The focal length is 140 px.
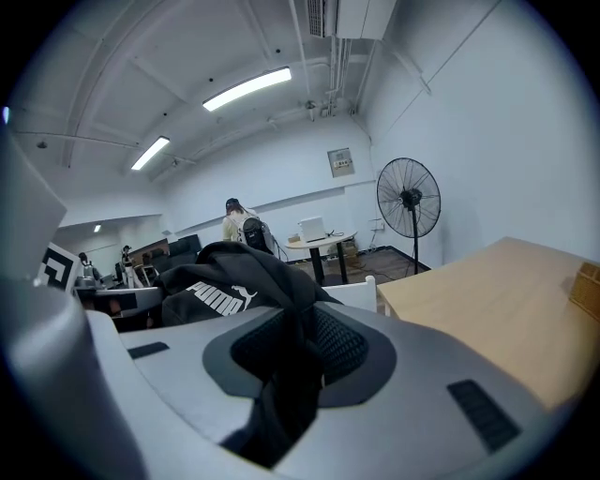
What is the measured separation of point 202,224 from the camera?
11.820 ft

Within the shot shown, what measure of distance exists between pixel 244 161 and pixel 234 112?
43.57 inches

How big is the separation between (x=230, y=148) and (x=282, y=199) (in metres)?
1.904

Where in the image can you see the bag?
(225, 281)

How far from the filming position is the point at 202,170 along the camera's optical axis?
319.9cm

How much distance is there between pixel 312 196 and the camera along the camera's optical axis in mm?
3027

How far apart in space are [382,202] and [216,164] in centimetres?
381.6

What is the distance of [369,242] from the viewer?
9.907 ft

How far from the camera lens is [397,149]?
1686mm

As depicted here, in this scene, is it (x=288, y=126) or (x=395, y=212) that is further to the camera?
(x=288, y=126)

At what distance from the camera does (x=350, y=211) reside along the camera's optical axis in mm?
2950

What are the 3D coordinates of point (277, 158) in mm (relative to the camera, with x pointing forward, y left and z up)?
(2896, 511, 1695)

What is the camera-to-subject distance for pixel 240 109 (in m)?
2.115

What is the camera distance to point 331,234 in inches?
69.51

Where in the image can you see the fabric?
(293,360)

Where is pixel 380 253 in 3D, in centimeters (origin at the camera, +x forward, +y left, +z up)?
(284.8, -172.4, -39.6)

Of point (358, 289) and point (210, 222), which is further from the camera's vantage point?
point (210, 222)

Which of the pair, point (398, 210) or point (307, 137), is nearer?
point (398, 210)

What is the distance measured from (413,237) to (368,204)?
1.713 meters
